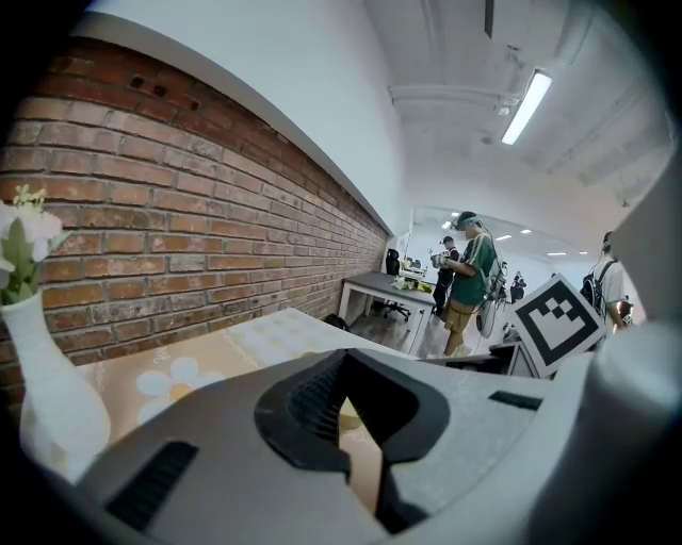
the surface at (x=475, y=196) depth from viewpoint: 230.4 cm.
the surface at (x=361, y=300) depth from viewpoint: 232.2 cm.
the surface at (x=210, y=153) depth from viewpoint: 34.8 cm.
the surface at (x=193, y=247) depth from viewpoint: 39.0 cm.
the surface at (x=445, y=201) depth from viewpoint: 258.9 cm.
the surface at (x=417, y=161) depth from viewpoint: 262.8 cm.
